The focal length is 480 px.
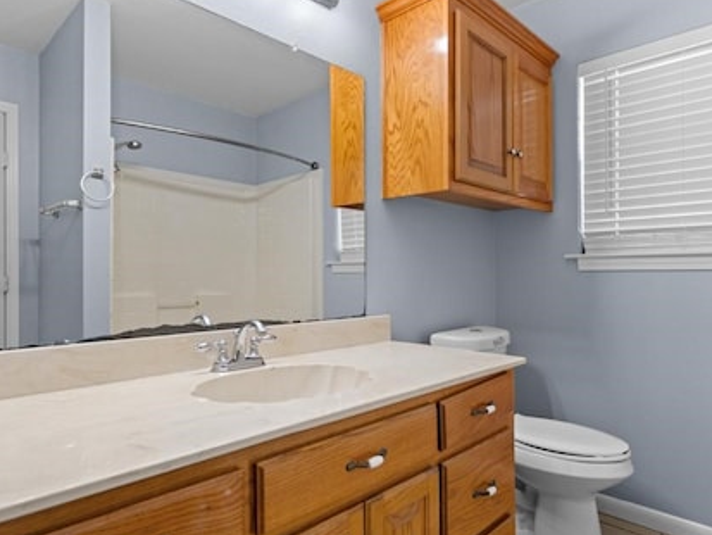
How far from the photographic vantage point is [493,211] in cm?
261

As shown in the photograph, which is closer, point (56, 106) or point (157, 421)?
point (157, 421)

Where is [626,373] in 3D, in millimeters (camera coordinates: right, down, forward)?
(1209, 479, 2184)

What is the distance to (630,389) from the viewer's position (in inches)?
85.6

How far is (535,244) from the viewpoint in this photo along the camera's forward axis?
2498 millimetres

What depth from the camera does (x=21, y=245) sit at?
1065 millimetres

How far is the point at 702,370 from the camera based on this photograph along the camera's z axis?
1.99 meters

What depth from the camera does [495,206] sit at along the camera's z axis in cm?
235

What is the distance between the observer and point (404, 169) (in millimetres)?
1852

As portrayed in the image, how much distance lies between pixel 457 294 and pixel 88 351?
1.67 metres

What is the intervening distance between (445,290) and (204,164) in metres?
1.28

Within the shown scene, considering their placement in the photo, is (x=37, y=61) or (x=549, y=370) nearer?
(x=37, y=61)

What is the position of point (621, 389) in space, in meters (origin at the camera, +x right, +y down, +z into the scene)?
(1.20, 0.55, 2.20)

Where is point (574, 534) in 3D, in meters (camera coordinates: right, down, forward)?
(0.83, 1.01, 1.81)

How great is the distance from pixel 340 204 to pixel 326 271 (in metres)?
0.26

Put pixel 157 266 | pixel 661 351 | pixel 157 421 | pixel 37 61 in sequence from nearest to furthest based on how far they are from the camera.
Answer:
1. pixel 157 421
2. pixel 37 61
3. pixel 157 266
4. pixel 661 351

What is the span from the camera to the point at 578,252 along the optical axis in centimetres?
235

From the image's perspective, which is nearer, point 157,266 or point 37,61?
point 37,61

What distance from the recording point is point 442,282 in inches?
88.6

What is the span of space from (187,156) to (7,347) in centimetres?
66

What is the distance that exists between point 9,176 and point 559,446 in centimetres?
187

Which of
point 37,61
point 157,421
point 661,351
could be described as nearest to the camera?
point 157,421

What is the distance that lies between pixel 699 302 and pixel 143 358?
6.84ft
